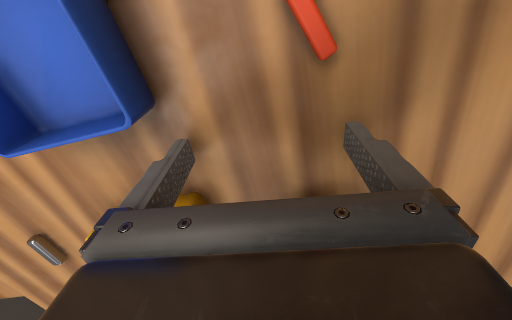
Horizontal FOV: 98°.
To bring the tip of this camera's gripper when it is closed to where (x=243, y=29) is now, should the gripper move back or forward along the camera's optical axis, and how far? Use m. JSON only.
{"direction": "back", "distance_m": 0.028}

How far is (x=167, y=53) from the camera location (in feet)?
0.47

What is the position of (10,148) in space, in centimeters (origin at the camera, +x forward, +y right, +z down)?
(14.9, -16.3, -0.8)

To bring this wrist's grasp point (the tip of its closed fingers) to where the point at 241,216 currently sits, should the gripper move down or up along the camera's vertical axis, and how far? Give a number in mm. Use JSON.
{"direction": "down", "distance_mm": 31}

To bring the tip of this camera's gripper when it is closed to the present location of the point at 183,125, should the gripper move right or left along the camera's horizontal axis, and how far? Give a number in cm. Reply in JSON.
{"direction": "left", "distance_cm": 6.2}

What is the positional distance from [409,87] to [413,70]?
0.036ft

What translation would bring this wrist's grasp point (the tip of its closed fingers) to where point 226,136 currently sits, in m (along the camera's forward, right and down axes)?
(0.011, -0.030, -0.006)

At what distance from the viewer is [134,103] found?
13.3cm

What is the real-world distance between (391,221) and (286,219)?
3.0cm

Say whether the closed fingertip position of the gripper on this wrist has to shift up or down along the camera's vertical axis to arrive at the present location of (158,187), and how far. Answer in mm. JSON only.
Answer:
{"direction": "down", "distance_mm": 27}

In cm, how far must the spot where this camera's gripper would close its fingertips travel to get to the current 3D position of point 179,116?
6.7

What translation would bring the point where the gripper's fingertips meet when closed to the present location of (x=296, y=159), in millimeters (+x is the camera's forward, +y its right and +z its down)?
(21, 26, 12)

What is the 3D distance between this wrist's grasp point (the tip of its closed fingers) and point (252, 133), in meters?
0.02

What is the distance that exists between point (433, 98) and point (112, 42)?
0.678 feet

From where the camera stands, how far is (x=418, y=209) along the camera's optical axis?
0.07m

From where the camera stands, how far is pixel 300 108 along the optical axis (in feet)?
0.53

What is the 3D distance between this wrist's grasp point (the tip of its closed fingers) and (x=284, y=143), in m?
0.02

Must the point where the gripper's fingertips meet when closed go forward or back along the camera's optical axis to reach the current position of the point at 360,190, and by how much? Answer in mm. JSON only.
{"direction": "forward", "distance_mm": 37}

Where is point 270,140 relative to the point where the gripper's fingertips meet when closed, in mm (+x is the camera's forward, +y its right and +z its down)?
(12, 4, -3)

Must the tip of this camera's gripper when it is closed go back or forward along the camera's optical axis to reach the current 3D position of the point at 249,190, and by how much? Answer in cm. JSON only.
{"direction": "forward", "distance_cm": 4.0}
